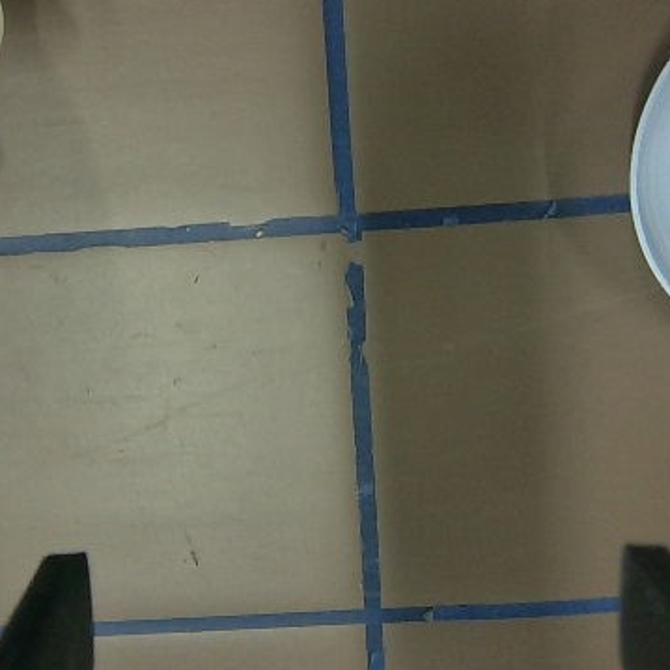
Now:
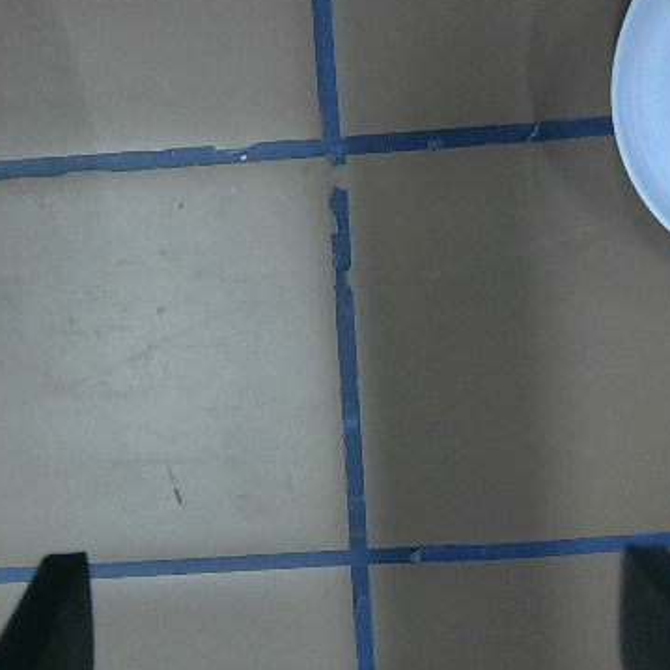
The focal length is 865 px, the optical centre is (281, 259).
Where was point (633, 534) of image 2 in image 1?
hidden
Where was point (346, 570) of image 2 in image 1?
[360, 628]
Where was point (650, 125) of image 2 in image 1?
[667, 205]
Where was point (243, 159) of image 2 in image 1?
[258, 235]
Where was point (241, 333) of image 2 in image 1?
[256, 403]
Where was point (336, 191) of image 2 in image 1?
[352, 266]
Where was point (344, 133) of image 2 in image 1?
[359, 210]
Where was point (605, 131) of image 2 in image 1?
[622, 209]
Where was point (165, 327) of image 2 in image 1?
[180, 397]
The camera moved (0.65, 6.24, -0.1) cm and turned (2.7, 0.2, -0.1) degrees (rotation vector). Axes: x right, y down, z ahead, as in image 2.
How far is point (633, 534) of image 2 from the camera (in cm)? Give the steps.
Match in image 1: hidden, so can't triangulate
Estimated depth ≈ 50.1 cm
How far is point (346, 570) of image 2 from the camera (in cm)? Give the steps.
Match in image 1: (360, 628)
Lens distortion: small
Without the rotation = (360, 628) rotated by (-2.7, -0.2, 0.1) degrees = (358, 677)
Disparity in y = 677 − 570 = 107 px
Pixels from centre = 677 − 259 = 418 px
Depth = (focal length × move down − pixels from centre × move ahead) / disparity = (865 × 6.24 − 418 × (-0.1)) / 107 = (5397.6 − (-41.8)) / 107 = 5439.4 / 107 = 50.8 cm
